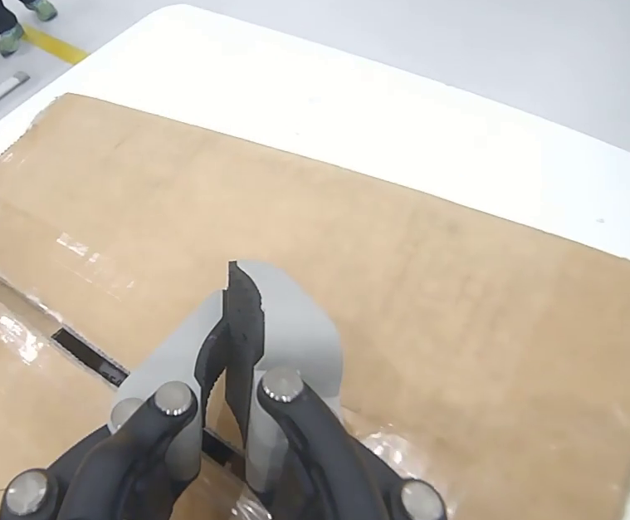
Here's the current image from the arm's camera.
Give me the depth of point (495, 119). Approximately 41.4cm.
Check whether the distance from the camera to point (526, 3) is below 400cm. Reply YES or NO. YES.
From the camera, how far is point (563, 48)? Approximately 145.7cm.
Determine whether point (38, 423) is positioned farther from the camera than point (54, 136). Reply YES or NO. NO.
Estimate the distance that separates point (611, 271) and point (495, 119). Approximately 31.1cm.
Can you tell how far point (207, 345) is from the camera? Approximately 9.6cm.
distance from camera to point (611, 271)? Approximately 14.2cm.
